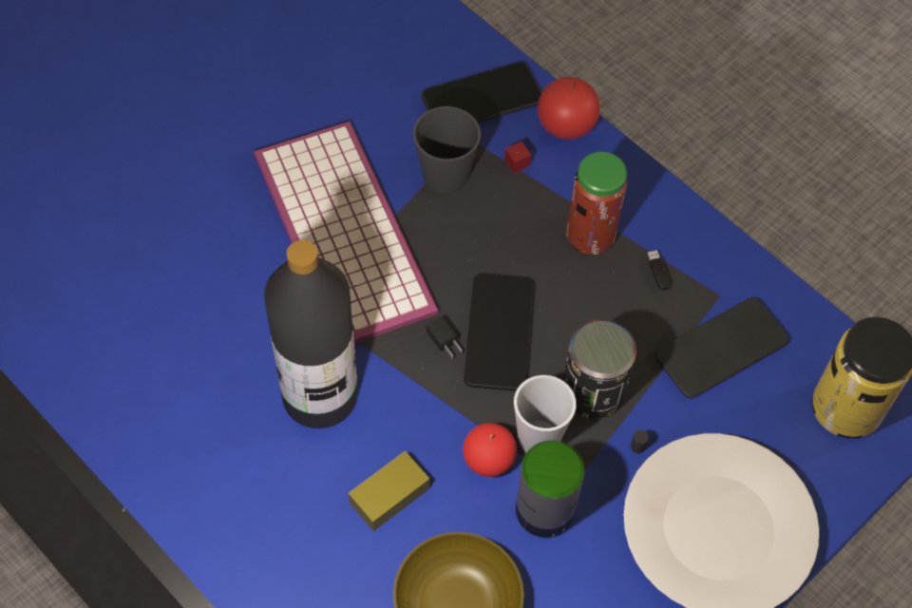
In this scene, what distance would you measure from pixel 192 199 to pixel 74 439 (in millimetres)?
347

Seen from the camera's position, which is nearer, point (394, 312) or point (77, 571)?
point (394, 312)

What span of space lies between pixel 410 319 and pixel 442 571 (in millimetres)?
312

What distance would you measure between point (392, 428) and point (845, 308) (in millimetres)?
1187

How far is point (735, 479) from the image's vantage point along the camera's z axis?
1675 millimetres

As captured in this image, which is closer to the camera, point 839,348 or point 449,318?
point 839,348

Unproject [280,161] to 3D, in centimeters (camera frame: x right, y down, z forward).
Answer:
(-22.1, -17.9, 186.6)

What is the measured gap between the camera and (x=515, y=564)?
158.5 centimetres

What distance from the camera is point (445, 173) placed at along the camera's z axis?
1.812m

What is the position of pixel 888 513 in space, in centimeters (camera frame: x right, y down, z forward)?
(70.5, 34.1, 241.3)

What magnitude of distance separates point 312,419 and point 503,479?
0.228 m

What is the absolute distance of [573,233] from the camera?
180.1cm

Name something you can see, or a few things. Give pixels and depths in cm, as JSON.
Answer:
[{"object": "USB stick", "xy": [658, 271], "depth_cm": 180.4}, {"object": "bottle", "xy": [313, 337], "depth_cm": 151.2}]

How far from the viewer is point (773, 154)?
2.767 m

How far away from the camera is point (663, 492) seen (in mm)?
1662

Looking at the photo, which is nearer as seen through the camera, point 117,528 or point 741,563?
point 117,528

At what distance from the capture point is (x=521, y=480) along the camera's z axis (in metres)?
1.566

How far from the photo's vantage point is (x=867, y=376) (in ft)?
5.199
